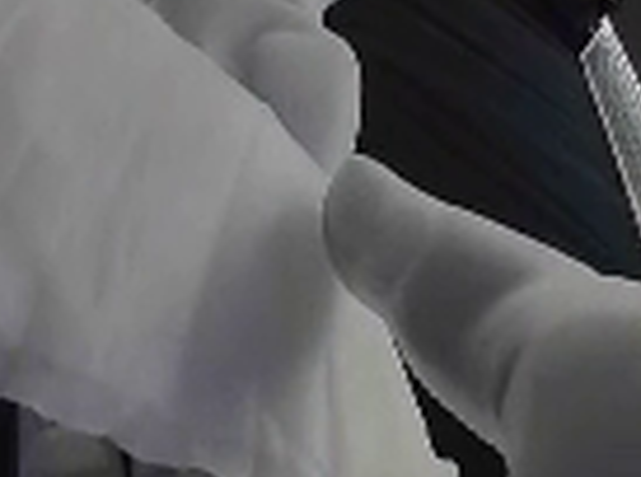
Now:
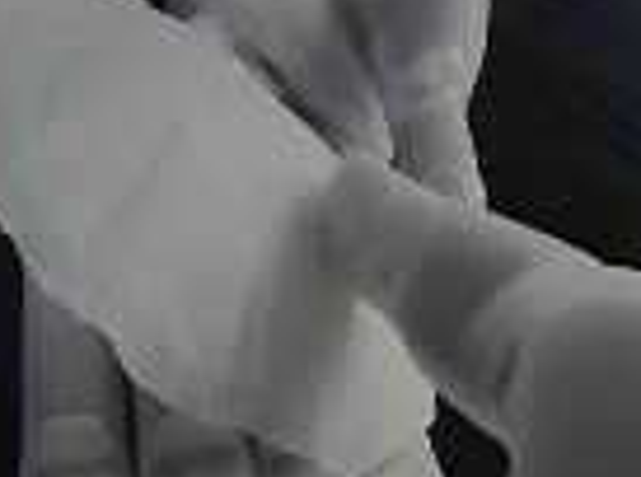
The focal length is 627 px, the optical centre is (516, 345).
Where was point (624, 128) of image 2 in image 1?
[523, 182]
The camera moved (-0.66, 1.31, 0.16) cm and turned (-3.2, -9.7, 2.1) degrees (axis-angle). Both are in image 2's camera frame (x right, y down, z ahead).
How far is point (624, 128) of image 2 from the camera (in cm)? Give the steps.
Same point in image 1: (523, 182)
Lens distortion: too large to triangulate
Depth ~ 173.9 cm
